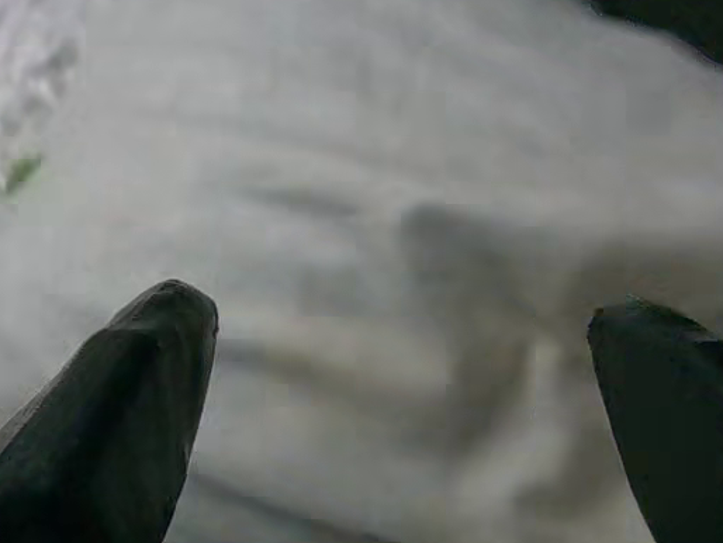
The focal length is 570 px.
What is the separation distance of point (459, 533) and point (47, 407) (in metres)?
0.126

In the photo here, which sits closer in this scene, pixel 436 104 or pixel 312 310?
pixel 312 310

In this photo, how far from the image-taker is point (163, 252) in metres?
0.168

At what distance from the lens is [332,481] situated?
0.510 ft

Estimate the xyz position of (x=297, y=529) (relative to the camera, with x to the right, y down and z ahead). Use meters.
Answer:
(-0.018, 0.074, 0.162)

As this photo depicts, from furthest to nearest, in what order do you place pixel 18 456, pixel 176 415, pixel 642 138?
pixel 642 138, pixel 176 415, pixel 18 456

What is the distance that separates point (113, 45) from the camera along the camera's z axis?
0.278m

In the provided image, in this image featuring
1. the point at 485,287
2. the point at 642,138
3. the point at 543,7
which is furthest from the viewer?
the point at 543,7

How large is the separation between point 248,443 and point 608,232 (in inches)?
4.27

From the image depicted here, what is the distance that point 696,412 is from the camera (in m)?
0.071

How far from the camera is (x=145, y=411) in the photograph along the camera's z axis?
2.71 inches

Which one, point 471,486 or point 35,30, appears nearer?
point 471,486

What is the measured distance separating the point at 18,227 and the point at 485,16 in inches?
7.45

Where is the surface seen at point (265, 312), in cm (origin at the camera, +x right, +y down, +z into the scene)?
(-2.6, 1.1, 15.5)

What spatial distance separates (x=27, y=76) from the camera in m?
0.353

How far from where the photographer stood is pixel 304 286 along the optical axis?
15.4cm

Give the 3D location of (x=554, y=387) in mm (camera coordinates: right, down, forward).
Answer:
(51, 31, 150)

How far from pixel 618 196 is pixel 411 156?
5.6 cm

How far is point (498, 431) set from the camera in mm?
153

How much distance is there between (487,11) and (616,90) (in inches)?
2.53

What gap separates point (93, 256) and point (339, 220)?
3.12 inches

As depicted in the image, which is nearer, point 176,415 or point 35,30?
point 176,415

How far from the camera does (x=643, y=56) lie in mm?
206
